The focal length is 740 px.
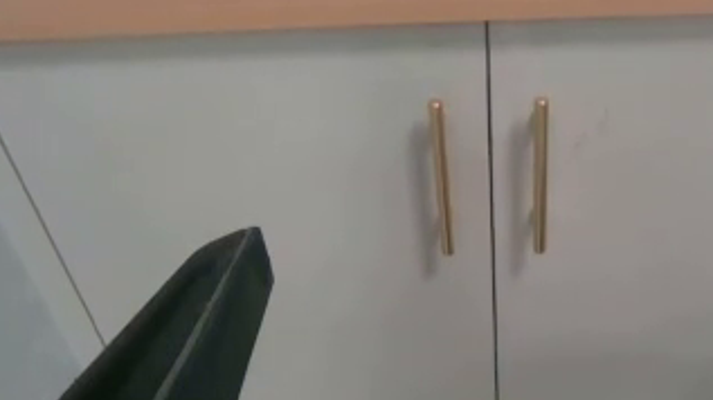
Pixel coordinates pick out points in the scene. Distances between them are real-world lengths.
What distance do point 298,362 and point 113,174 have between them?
0.266m

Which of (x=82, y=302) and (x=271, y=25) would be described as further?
(x=82, y=302)

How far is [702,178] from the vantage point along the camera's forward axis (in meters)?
0.595

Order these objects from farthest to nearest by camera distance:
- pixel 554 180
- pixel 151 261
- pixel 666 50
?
pixel 151 261 → pixel 554 180 → pixel 666 50

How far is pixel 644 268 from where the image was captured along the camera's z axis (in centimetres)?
66.0

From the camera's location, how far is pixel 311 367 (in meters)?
0.790

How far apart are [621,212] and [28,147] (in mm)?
504

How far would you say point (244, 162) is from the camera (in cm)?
64.7

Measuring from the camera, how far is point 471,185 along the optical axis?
0.629 m

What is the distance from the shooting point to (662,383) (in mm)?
749

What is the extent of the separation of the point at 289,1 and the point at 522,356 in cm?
41.8

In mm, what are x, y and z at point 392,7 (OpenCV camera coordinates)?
(28, -137, 544)

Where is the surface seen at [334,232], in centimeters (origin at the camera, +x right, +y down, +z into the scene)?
(-1.8, 3.0, 68.0)

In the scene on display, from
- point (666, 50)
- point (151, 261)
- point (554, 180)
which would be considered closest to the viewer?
point (666, 50)

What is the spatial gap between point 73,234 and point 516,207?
0.401m

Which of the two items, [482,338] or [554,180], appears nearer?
[554,180]

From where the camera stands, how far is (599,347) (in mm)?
727

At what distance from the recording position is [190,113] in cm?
62.6

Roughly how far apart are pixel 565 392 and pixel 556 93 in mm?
366

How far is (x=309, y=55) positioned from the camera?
580 millimetres

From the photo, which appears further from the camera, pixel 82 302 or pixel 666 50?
pixel 82 302

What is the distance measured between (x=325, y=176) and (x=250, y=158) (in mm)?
62

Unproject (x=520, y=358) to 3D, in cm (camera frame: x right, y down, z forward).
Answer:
(17.2, 16.6, 74.9)
